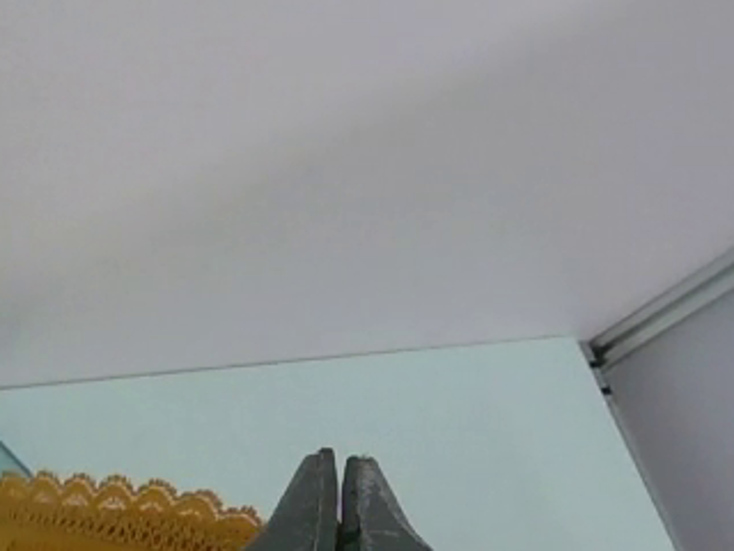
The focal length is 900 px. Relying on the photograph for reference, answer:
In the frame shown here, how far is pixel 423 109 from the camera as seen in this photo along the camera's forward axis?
0.40 metres

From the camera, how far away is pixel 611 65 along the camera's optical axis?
0.43 meters

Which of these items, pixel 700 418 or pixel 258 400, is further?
pixel 700 418

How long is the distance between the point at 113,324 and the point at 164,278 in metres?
0.05

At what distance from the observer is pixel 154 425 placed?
1.805ft

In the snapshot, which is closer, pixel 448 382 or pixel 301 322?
pixel 301 322

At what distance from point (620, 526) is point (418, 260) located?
373 mm

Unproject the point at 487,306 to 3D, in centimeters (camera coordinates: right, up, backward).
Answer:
(9.2, -2.2, -68.7)

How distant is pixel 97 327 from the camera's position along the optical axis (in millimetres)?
469

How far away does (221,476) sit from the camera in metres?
0.56

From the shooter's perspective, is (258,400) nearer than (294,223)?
No

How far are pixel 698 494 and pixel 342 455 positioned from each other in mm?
423

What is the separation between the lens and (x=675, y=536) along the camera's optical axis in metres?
0.88

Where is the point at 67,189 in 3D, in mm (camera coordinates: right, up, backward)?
(-117, 34, -352)

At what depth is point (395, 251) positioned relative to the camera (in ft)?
1.74

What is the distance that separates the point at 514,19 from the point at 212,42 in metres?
0.13

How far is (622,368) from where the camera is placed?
924 millimetres

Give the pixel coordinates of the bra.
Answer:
[1, 540]
